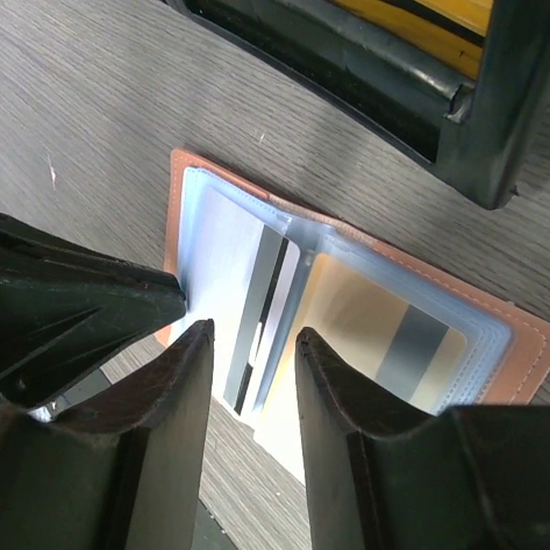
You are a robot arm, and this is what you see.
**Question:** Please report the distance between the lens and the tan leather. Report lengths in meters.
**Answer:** Looks like 0.118 m.

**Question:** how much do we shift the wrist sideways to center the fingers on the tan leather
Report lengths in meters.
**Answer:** About 0.075 m to the right.

